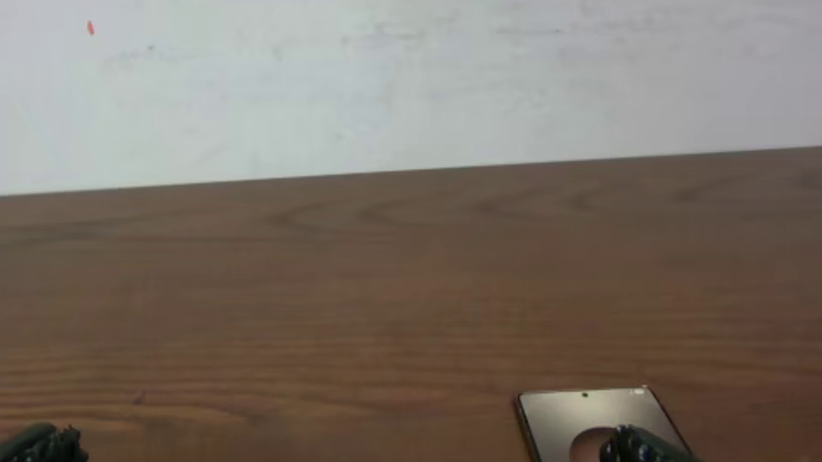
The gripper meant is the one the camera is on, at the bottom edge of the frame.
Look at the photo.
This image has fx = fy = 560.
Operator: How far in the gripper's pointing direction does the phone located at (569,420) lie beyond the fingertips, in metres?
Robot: ~0.161 m
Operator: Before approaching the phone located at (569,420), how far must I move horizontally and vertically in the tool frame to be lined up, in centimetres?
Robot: 12.5 cm to the right, then 13.8 cm down
